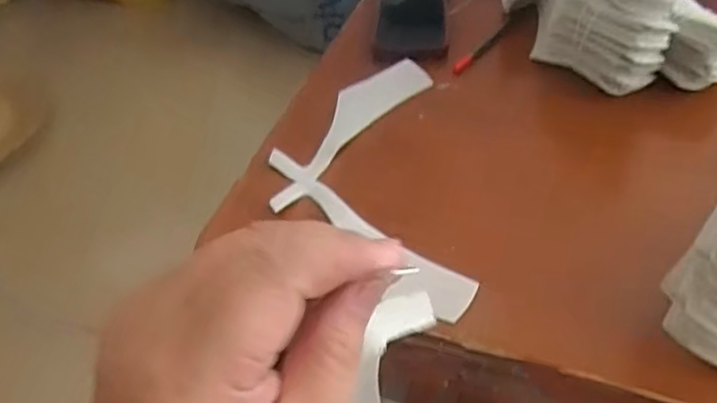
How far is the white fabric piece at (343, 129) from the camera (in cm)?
58.6
